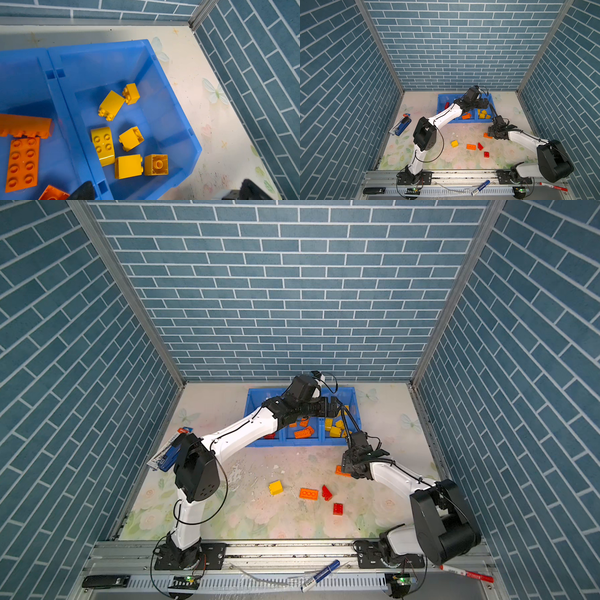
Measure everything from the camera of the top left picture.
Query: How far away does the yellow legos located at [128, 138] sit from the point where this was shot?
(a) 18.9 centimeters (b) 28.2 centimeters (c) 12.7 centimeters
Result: (b) 28.2 centimeters
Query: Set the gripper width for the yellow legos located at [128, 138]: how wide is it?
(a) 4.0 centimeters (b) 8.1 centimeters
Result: (a) 4.0 centimeters
